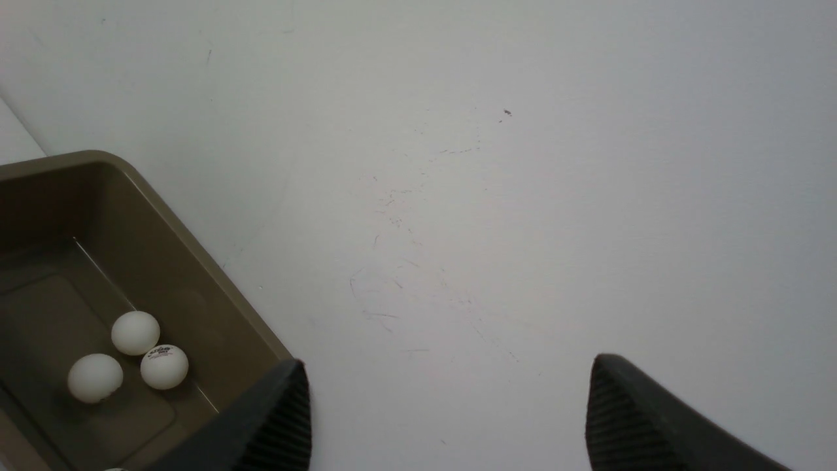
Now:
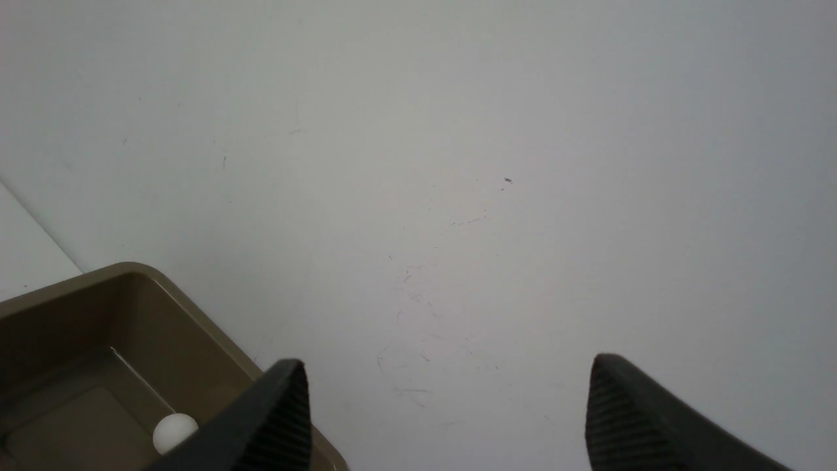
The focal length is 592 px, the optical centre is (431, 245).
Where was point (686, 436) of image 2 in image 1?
on the gripper
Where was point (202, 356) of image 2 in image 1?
[168, 257]
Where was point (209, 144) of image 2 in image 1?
[194, 34]
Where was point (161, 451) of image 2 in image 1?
[119, 348]
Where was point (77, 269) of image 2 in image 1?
[41, 151]
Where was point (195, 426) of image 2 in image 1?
[156, 327]
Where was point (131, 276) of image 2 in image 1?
[99, 166]
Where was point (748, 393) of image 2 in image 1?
[710, 351]
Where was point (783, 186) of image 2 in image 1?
[782, 151]
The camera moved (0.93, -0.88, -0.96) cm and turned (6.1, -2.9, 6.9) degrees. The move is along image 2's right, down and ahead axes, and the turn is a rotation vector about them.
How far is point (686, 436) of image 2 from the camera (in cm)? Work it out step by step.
Same point in image 1: it moves with the camera, so can't triangulate
Estimated depth ≈ 8.4 cm
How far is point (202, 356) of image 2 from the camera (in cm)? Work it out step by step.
Same point in image 1: (168, 257)
Lens distortion: small
Corrected for the turn = (168, 257) rotated by (-6.1, 2.9, -6.9) degrees = (208, 349)
Parallax in y = 349 - 356 = -7 px, too small to triangulate
Estimated depth ≈ 57.2 cm
